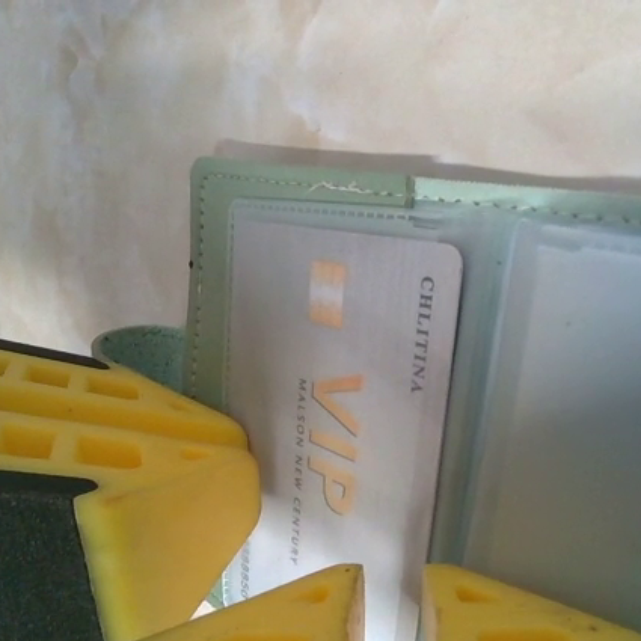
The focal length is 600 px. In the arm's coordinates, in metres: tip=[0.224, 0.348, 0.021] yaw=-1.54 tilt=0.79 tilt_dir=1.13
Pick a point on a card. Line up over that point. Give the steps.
Card: pixel (341, 315)
Where the gripper would land: (409, 584)
Error right in the picture ≈ -0.015 m
Error up in the picture ≈ 0.042 m
Picture right, in the arm's axes = (cos(yaw), sin(yaw)) = (cos(-1.54), sin(-1.54)) = (0.031, -1.000)
Picture up, in the arm's axes = (-sin(yaw), cos(yaw)) = (1.000, 0.031)
Move = error right * picture right + error up * picture up = -0.015 * (0.031, -1.000) + 0.042 * (1.000, 0.031) = (0.042, 0.016) m
Goal = tip + move = (0.224, 0.348) + (0.042, 0.016) = (0.266, 0.364) m
Distance to move = sqrt(0.042^2 + 0.016^2) = 0.045 m
Lined up already (within 0.02 m)? 0.045 >= 0.02, so no
